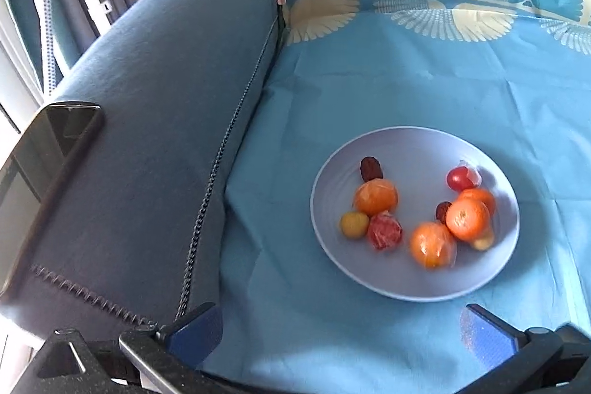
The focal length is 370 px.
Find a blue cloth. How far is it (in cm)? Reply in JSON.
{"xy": [574, 146], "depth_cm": 39.8}
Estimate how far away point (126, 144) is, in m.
0.24
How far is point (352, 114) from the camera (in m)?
0.44
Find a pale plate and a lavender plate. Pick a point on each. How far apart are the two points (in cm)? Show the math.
Pale plate: pixel (333, 244), depth: about 31.4 cm
Lavender plate: pixel (417, 283), depth: about 29.9 cm
Gap across the image: about 7.7 cm
Depth gap = 31.4 - 29.9 = 1.5 cm
Straight-line distance = sqrt(gap across the image^2 + depth gap^2) = sqrt(7.7^2 + 1.5^2) = 7.8 cm
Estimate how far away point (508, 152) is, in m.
0.40
